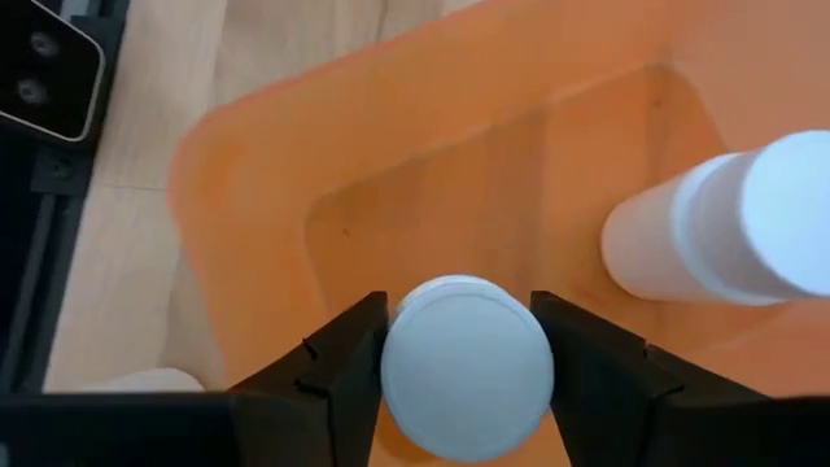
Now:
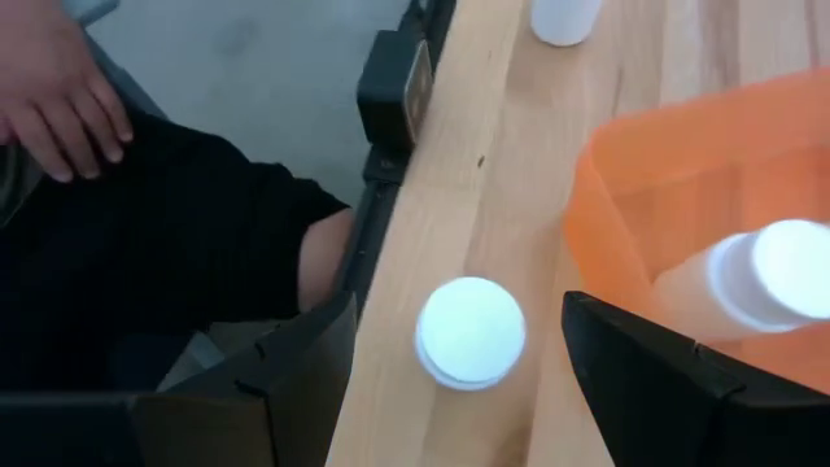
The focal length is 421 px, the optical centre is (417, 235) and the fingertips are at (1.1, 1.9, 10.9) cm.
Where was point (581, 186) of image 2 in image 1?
[184, 221]
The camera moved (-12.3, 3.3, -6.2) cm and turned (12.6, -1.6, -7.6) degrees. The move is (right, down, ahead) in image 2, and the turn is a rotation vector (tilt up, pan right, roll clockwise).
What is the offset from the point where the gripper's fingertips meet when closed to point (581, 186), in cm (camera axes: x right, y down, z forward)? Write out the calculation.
Same point in image 1: (184, 221)
Lens distortion: small
Corrected for the turn = (184, 221) rotated by (-12.6, 1.6, 7.6) degrees = (195, 284)
Shift in x = 195 - 581 = -386 px
Pixels from centre = 195 - 417 = -222 px
Depth = (focal length * move right - pixels from centre * move ahead) / shift = (421 * (-12.3) - (-222) * (-6.2)) / (-386) = (-5178.3 - 1376.4) / (-386) = -6554.7 / (-386) = 17.0 cm
Right of the camera = (x - centre x) * depth / focal length = (581 - 417) * 17.0 / 421 = 6.6 cm
Down from the camera = (y - centre y) * depth / focal length = (186 - 235) * 17.0 / 421 = -2.0 cm
Offset = (right, down, depth) - fingertips = (6.6, -2.0, 17.0) - (1.1, 1.9, 10.9) = (5.5, -3.9, 6.1) cm
Between the fingers? no
